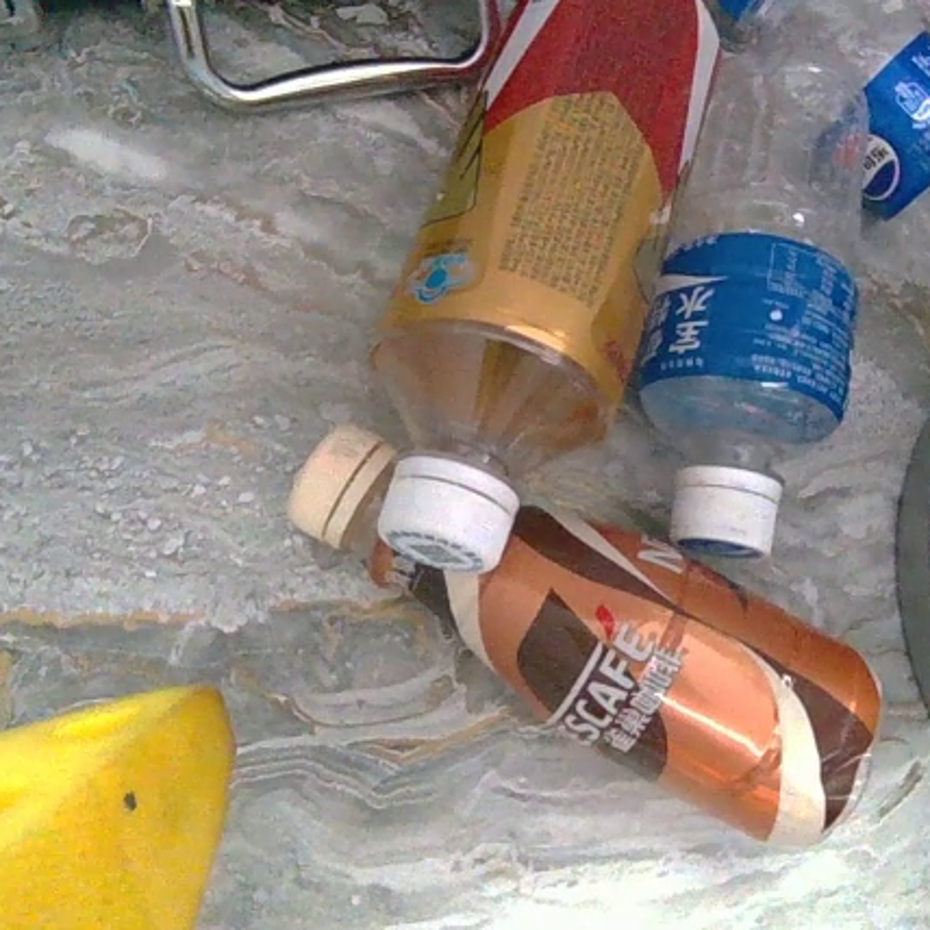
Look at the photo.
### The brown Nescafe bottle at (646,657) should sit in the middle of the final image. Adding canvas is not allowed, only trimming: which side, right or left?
left

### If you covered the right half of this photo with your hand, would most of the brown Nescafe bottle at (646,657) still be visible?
no

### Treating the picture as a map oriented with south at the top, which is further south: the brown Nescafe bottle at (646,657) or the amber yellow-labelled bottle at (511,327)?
the amber yellow-labelled bottle

